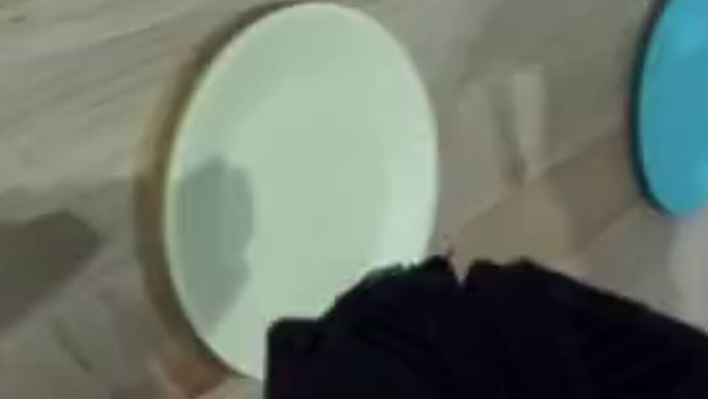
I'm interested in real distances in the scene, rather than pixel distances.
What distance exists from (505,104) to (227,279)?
0.486 ft

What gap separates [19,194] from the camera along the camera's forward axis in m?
0.215

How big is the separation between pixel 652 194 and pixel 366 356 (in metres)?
0.329

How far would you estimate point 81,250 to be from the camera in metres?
0.230

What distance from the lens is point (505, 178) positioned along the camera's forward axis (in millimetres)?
374

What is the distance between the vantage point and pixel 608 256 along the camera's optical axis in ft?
1.465

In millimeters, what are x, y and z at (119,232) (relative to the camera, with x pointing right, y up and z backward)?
(-61, -9, -239)

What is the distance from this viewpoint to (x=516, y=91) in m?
0.371

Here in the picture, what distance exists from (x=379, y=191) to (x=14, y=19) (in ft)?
0.468

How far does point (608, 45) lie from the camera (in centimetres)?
42.0

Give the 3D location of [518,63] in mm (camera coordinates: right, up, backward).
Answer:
(62, 52, -370)

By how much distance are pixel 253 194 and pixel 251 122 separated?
0.021 metres

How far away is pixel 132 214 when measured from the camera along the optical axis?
0.242 m

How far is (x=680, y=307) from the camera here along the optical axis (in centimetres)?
51.8

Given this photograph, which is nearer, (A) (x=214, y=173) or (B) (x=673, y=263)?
(A) (x=214, y=173)

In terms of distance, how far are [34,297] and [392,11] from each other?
0.152 meters

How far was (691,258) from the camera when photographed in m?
0.518

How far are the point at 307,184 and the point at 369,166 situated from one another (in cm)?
2.9

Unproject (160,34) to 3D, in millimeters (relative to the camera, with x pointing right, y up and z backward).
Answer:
(-51, 43, -241)

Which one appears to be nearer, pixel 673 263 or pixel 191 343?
pixel 191 343
